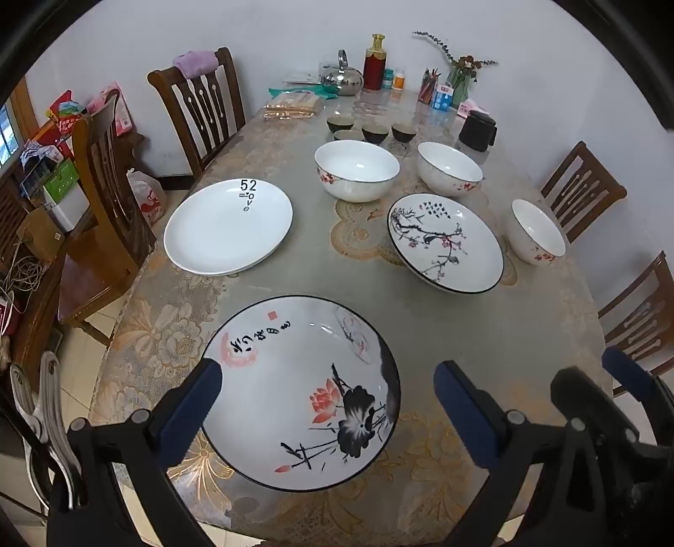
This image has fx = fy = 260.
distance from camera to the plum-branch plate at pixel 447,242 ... 337 mm.
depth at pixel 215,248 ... 313 mm.
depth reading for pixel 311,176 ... 410 mm.
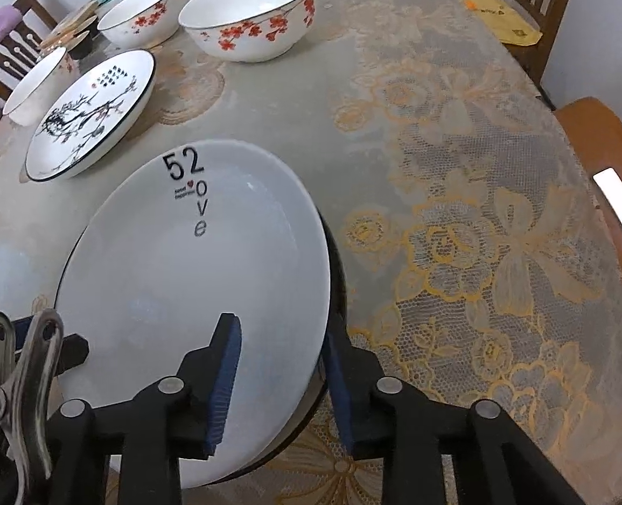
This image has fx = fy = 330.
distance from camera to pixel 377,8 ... 275 mm.
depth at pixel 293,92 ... 239 mm.
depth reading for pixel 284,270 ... 138 mm.
